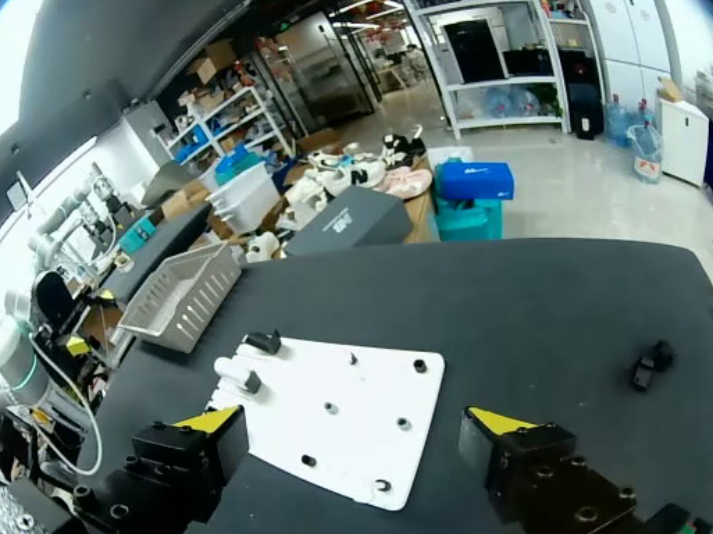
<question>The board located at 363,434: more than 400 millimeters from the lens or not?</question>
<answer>no</answer>
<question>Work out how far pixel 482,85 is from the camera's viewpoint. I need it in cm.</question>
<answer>219.9 centimeters</answer>
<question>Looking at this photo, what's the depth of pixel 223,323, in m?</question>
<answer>0.493 meters</answer>
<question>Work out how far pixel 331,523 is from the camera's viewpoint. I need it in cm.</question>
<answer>18.8 centimeters</answer>
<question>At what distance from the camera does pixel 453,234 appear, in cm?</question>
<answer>118.2 centimeters</answer>
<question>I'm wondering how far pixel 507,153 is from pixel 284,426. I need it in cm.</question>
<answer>262.1 centimeters</answer>
